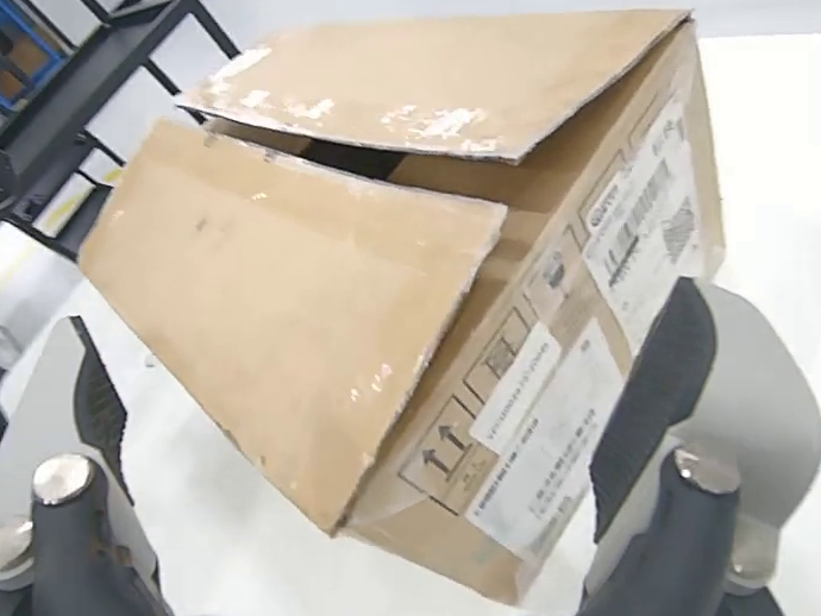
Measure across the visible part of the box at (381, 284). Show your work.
Physical size: about 23.1 cm
Opposite edges: (268, 480), (538, 16)
Apparent size = sqrt((538 - 268)^2 + (480 - 16)^2) = 537 px
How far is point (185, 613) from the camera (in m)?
0.38
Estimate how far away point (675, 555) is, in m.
0.07
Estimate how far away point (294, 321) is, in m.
0.23
